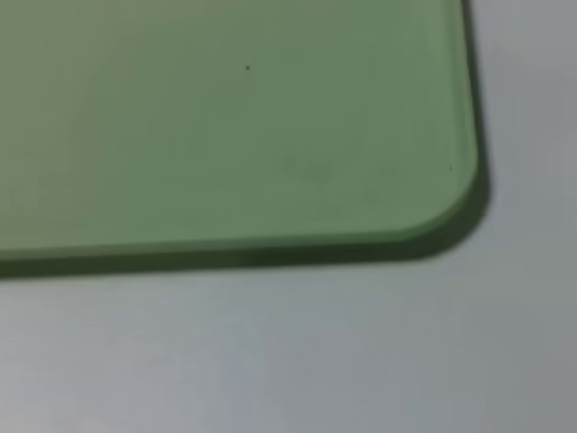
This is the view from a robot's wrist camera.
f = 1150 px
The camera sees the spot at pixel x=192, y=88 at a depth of 46 centimetres.
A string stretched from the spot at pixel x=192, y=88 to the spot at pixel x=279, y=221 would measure 7 centimetres.
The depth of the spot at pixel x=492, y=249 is 41 centimetres.
